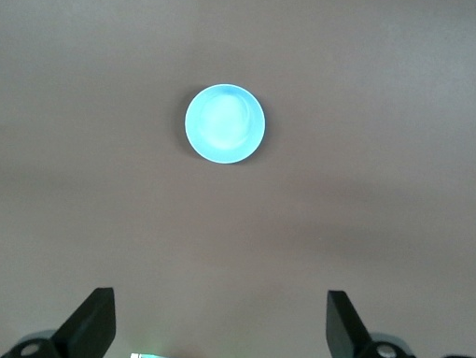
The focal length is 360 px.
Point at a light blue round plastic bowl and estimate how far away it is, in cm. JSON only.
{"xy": [225, 123], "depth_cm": 58.3}
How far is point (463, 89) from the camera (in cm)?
58.5
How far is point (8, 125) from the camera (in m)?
0.572
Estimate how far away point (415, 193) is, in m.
0.626
